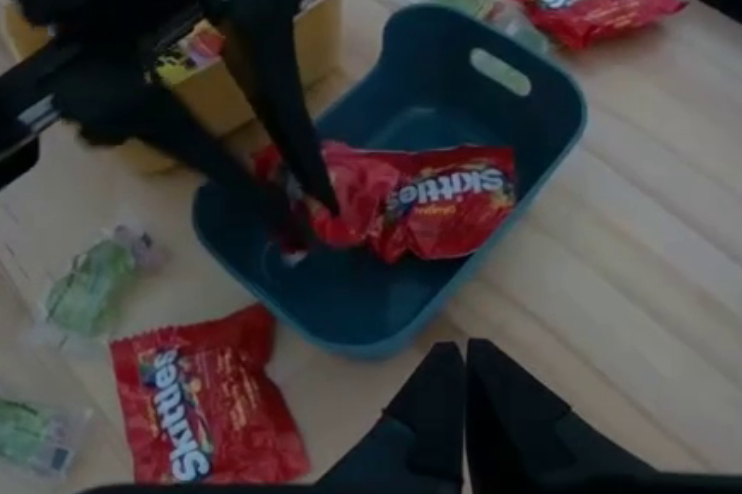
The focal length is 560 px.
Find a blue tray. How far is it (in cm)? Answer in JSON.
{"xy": [358, 303], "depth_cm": 25.9}
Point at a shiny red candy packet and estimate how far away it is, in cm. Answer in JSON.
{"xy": [209, 424], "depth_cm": 22.8}
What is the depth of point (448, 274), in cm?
26.1
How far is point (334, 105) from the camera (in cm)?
25.6
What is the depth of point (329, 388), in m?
0.244
